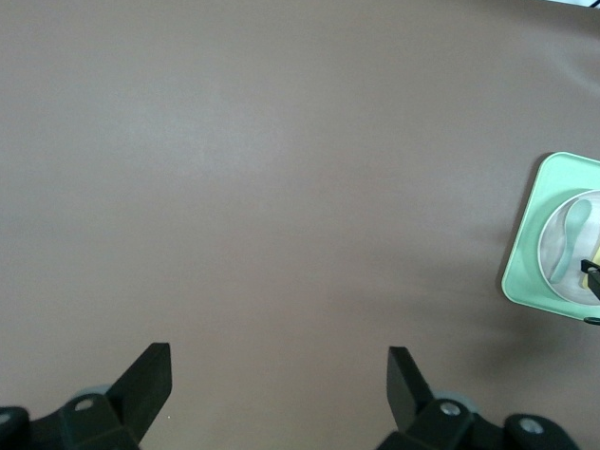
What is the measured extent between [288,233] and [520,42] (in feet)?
1.637

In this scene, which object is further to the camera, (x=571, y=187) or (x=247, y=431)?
(x=247, y=431)

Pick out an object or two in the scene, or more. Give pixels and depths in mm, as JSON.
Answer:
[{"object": "plate", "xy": [549, 253], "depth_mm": 612}, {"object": "tray", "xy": [525, 245], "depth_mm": 623}, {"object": "spoon", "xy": [574, 238], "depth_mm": 604}]

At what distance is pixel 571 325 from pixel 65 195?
916mm

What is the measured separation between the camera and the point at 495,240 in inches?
24.73

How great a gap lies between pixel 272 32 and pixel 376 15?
0.173 meters

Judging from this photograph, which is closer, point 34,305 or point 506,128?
point 506,128

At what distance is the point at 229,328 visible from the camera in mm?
652

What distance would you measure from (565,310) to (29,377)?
38.00 inches

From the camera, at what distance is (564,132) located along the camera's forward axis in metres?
0.611

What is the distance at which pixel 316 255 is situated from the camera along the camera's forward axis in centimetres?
63.8

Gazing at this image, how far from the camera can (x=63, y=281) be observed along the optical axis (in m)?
0.654

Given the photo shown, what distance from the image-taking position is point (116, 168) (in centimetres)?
63.6

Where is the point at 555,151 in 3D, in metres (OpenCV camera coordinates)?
(0.432, -0.124, 0.614)

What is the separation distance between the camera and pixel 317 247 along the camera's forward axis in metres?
0.637

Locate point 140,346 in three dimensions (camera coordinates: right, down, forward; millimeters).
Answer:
(-288, 220, 659)

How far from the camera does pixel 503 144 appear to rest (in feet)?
2.019
